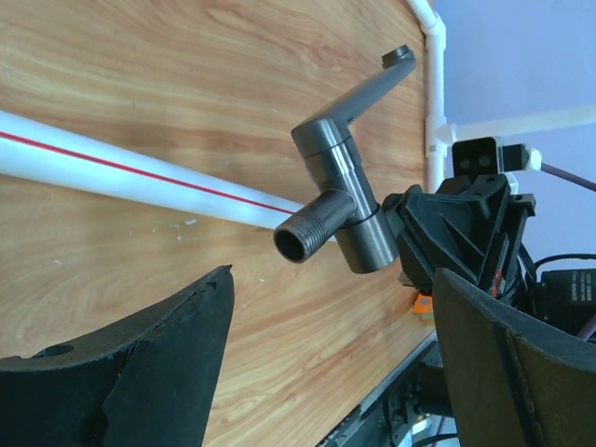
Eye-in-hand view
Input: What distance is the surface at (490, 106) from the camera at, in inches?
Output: 28.7in.
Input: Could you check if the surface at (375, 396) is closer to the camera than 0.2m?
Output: No.
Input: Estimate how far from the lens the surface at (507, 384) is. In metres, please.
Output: 0.082m.
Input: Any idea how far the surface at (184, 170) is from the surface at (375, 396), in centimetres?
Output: 35.3cm.
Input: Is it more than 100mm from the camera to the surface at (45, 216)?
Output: Yes.
